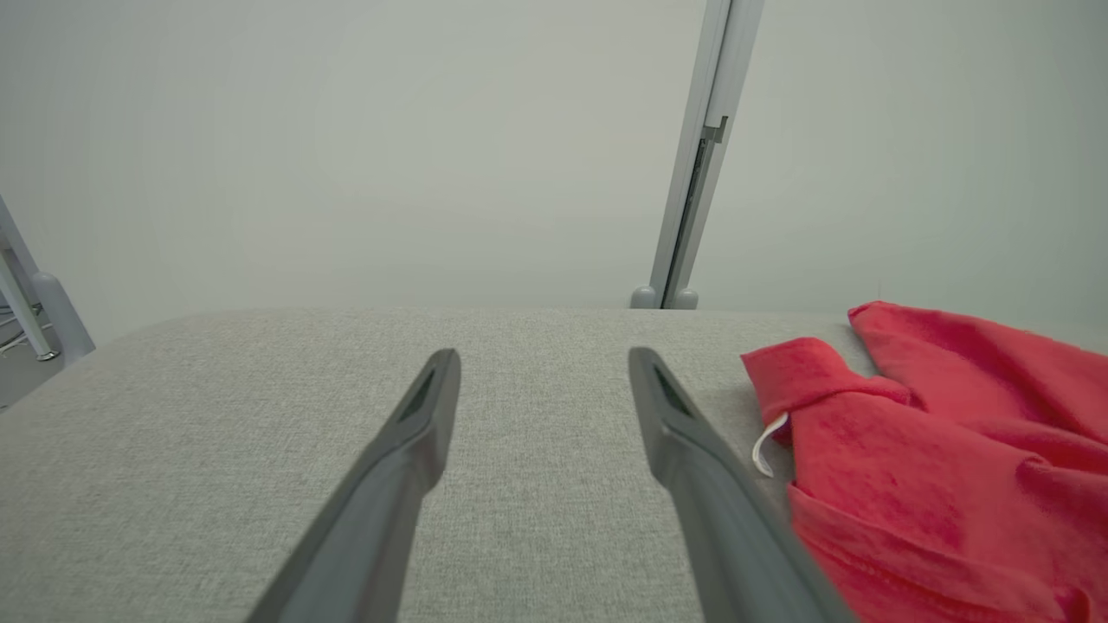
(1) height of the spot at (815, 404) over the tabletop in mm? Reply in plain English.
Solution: It's 43 mm up.
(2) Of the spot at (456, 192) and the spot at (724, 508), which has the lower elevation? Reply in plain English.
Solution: It's the spot at (456, 192).
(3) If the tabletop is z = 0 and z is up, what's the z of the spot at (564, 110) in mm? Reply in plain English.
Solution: Its height is 141 mm.
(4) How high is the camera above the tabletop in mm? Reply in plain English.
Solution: It's 164 mm up.
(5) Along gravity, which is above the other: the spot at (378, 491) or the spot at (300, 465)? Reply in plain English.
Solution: The spot at (378, 491) is higher.
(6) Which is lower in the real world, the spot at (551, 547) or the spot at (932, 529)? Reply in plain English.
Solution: It's the spot at (551, 547).
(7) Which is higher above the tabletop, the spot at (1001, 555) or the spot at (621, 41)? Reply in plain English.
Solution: It's the spot at (621, 41).
